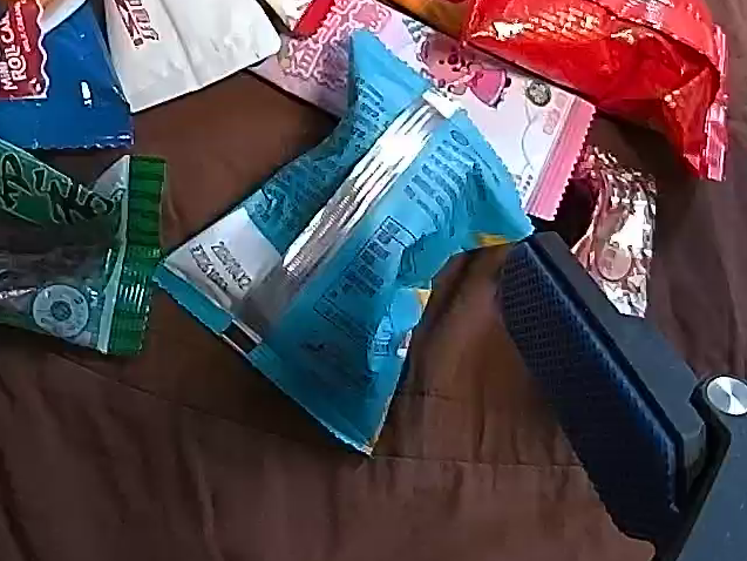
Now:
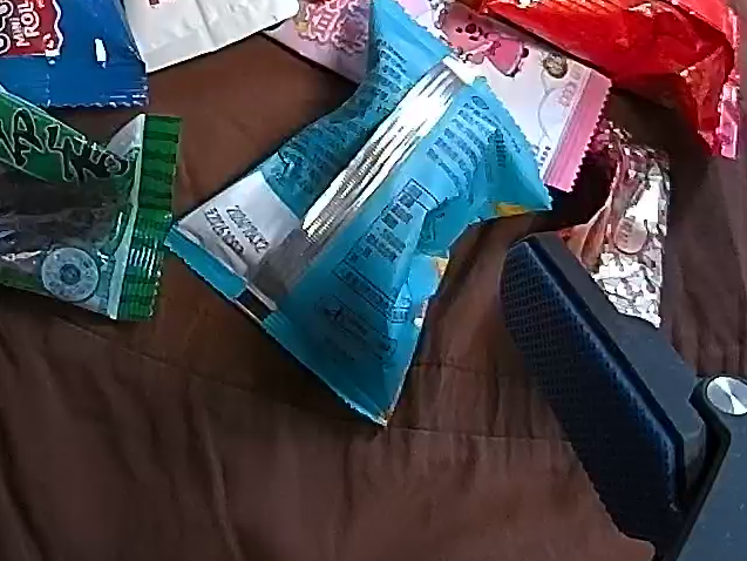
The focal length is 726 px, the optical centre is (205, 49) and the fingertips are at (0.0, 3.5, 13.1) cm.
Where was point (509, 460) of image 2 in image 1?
[495, 486]
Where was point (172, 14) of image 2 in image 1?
[157, 54]
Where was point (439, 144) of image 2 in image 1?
[416, 182]
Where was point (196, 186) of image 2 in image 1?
[183, 223]
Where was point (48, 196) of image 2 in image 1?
[38, 237]
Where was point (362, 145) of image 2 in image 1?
[339, 183]
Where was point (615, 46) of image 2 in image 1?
[598, 73]
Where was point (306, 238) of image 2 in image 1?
[287, 275]
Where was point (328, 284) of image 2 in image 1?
[310, 319]
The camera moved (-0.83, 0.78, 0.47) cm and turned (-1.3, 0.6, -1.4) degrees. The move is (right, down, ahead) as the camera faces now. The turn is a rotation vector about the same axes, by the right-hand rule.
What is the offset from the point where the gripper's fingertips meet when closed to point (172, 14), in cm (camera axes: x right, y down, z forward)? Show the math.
Match in image 1: (157, 54)
Lens distortion: small
Without the rotation = (157, 54) rotated by (1.3, -0.6, 1.4) degrees = (149, 36)
Disparity in x = 149 - 172 = -23 px
Pixels from centre = 149 - 205 = -56 px
Depth = (focal length · move right - pixels from centre · move ahead) / disparity = (726 · (-0.83) - (-56) · 0.47) / (-23) = (-602.58 - (-26.32)) / (-23) = -576.26 / (-23) = 25.1 cm
Right of the camera = (x - centre x) · depth / focal length = (172 - 205) · 25.1 / 726 = -1.1 cm
Down from the camera = (y - centre y) · depth / focal length = (14 - 49) · 25.1 / 726 = -1.2 cm
From the fingertips = (right, down, depth) - fingertips = (-1.1, -1.2, 25.1) - (0.0, 3.5, 13.1) = (-1.1, -4.7, 12.0) cm
Is that point where the fingertips would close? no
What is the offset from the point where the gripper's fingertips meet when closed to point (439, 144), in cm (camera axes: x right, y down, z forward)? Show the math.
Match in image 1: (416, 182)
Lens distortion: small
Without the rotation = (416, 182) rotated by (1.3, -0.6, 1.4) degrees = (404, 170)
Disparity in x = 404 - 439 = -35 px
Pixels from centre = 404 - 205 = 199 px
Depth = (focal length · move right - pixels from centre · move ahead) / disparity = (726 · (-0.83) - 199 · 0.47) / (-35) = (-602.58 - 93.53) / (-35) = -696.11 / (-35) = 19.9 cm
Right of the camera ≈ 6.7 cm
Down from the camera ≈ 2.7 cm
From the fingertips = (right, down, depth) - fingertips = (6.7, 2.7, 19.9) - (0.0, 3.5, 13.1) = (6.7, -0.8, 6.8) cm
Is that point where the fingertips would close? no
